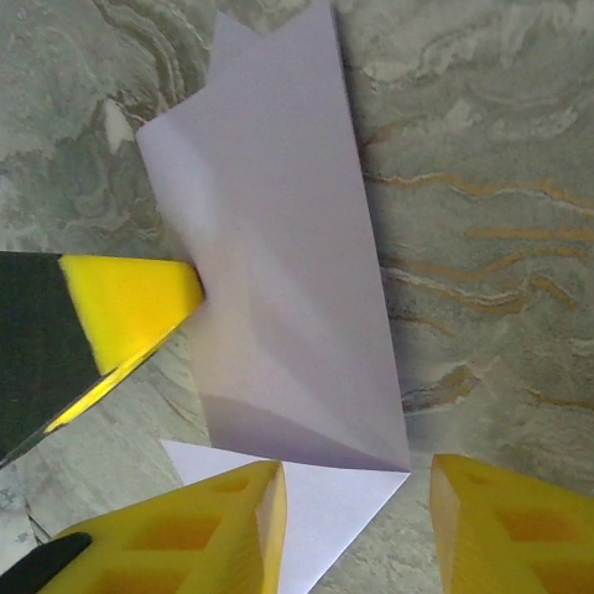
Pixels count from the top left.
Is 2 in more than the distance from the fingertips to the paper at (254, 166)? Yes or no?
no
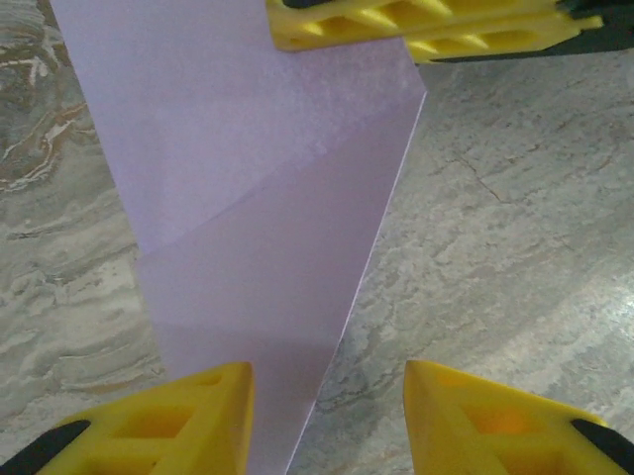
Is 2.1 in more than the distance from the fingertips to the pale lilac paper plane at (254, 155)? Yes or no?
no
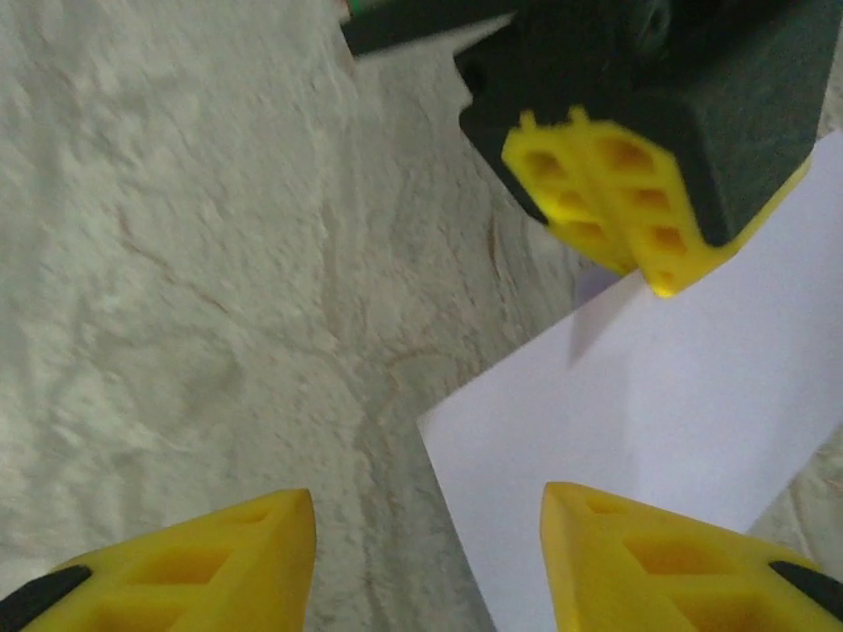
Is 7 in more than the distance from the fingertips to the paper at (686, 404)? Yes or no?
yes
